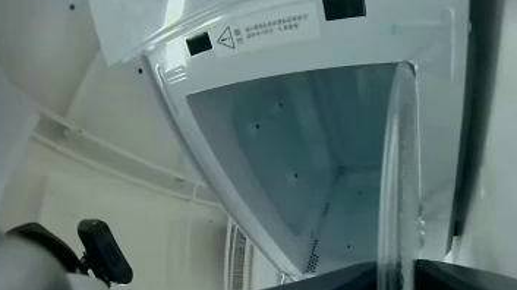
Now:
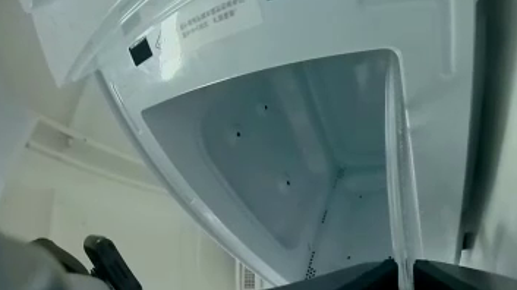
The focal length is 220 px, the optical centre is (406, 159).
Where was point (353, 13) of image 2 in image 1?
[387, 37]
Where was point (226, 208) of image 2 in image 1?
[247, 189]
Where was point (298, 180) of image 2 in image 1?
[304, 174]
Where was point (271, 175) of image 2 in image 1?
[282, 166]
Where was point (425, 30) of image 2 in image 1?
[434, 51]
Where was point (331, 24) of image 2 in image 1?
[371, 43]
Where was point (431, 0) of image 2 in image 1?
[439, 32]
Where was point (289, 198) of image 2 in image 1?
[296, 189]
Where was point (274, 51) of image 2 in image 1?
[326, 58]
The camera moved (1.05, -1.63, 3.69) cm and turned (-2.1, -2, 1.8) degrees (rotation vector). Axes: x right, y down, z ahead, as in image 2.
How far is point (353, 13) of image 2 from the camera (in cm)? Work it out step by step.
Same point in image 1: (387, 37)
Lens distortion: too large to triangulate
Estimated depth: about 7.0 cm
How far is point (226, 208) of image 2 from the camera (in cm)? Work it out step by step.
Same point in image 1: (247, 189)
Lens distortion: too large to triangulate
Estimated depth: about 16.8 cm
